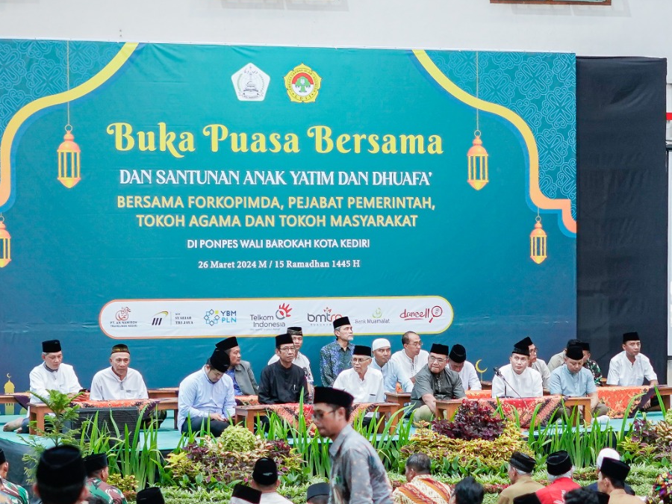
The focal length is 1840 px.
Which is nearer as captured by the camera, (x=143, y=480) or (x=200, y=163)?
(x=143, y=480)

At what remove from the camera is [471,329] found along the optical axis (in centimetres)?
1708

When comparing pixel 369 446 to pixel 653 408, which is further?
pixel 653 408

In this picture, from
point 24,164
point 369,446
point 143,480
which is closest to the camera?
point 369,446

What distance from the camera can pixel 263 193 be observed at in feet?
54.5

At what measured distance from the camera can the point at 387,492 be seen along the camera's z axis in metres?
8.03

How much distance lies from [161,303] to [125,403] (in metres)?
2.26

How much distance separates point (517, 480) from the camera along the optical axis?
9988mm

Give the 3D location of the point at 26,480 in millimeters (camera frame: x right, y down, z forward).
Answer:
(-2136, 1586, 12940)

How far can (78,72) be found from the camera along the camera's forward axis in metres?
16.1

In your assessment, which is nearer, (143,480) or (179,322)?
(143,480)

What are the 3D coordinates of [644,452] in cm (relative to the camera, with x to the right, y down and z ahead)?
(237, 154, 1407)

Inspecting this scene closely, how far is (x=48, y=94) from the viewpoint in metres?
16.0

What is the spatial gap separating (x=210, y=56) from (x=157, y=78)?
51 cm

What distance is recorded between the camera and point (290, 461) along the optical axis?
13.3 m

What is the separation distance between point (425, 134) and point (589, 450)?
13.5 ft

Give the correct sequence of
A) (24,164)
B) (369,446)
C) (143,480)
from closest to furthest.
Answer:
(369,446)
(143,480)
(24,164)

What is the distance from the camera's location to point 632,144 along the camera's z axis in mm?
17430

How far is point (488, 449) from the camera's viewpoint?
1366 cm

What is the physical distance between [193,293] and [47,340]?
137cm

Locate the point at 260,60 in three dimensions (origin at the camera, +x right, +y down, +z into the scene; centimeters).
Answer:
(-66, -169, 1654)

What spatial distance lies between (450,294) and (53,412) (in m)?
4.81

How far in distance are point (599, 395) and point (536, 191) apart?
2692mm
